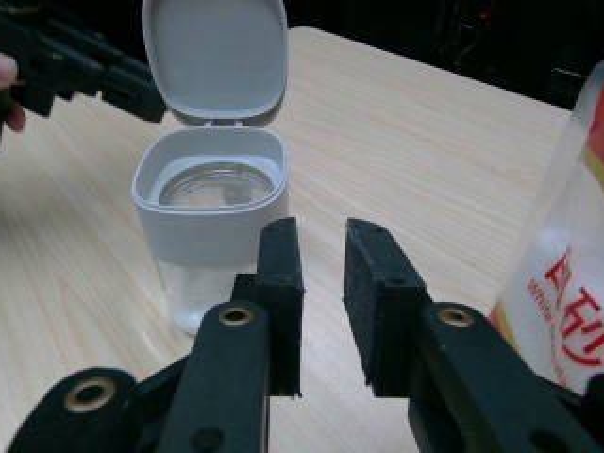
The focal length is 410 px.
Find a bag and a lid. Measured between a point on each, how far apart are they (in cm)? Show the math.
Bag: pixel (587, 316), depth ≈ 12.6 cm
Lid: pixel (216, 40), depth ≈ 22.9 cm
Offset in the image plane ≈ 18.7 cm
Depth offset = 22.9 - 12.6 = 10.3 cm
Distance = √(offset in the image plane² + depth offset²) = √(18.7² + 10.3²) = 21.3 cm
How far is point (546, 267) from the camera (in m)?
0.16
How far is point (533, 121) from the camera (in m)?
0.45
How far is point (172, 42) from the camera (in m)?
0.23
